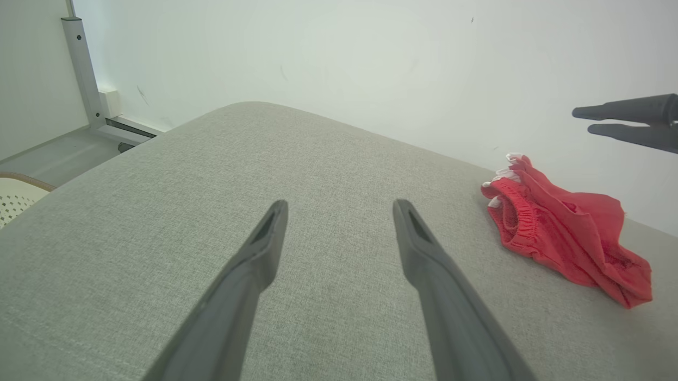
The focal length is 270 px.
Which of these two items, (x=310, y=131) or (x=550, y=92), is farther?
(x=550, y=92)

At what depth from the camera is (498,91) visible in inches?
24.05

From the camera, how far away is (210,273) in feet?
0.707

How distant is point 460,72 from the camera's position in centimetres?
61.2

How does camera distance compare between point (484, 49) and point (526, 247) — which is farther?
point (484, 49)

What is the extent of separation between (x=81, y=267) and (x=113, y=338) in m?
0.072

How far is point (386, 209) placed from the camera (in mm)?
310

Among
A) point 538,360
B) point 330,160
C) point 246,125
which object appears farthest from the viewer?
point 246,125

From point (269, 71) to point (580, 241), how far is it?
72.5 cm

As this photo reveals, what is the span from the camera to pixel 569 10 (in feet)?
1.689

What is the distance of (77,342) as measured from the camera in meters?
0.170

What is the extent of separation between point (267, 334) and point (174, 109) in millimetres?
870

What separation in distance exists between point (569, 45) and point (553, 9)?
0.082 meters

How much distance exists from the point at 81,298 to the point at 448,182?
0.426m

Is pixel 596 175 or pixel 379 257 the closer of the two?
pixel 379 257

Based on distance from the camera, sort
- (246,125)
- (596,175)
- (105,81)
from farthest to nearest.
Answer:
1. (105,81)
2. (596,175)
3. (246,125)

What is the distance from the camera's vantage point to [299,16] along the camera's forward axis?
0.632 metres

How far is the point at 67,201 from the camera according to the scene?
0.822ft

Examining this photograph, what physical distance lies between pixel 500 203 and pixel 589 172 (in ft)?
1.696

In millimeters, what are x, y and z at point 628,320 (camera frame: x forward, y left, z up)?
(255, -307, -137)

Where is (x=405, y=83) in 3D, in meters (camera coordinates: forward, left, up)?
(0.649, -0.164, 0.260)

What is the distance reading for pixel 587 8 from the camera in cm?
50.6

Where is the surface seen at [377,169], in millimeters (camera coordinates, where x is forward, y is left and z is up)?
(378, -55, 30)
